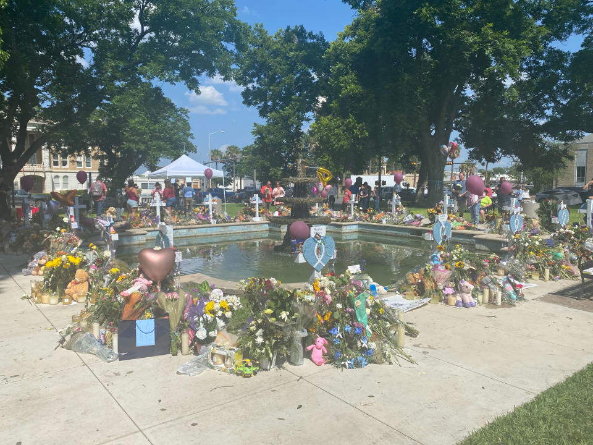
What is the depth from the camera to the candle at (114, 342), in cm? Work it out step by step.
Opposite edges: (114, 327), (115, 354)
Physical size across the line of sight ≈ 30.6 cm
Size in the image = √((115 - 114)² + (354 - 327)²) = 27 px
Focal length ≈ 450 px
Distance = focal length · physical size / size in the image = 450 · 30.6 / 27 = 510.0 cm
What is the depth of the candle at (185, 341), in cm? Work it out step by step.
Opposite edges: (185, 329), (185, 355)
Physical size across the line of sight ≈ 29.7 cm
Size in the image = 355 - 329 = 26 px
Distance = focal length · physical size / size in the image = 450 · 29.7 / 26 = 514.0 cm
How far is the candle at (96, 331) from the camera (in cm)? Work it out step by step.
Opposite edges: (96, 321), (96, 338)
Physical size across the line of sight ≈ 20.1 cm
Size in the image = 338 - 321 = 17 px
Distance = focal length · physical size / size in the image = 450 · 20.1 / 17 = 532.1 cm
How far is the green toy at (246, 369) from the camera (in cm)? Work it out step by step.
Opposite edges: (234, 368), (258, 368)
Physical size across the line of sight ≈ 25.2 cm
Size in the image = 258 - 234 = 24 px
Distance = focal length · physical size / size in the image = 450 · 25.2 / 24 = 472.5 cm
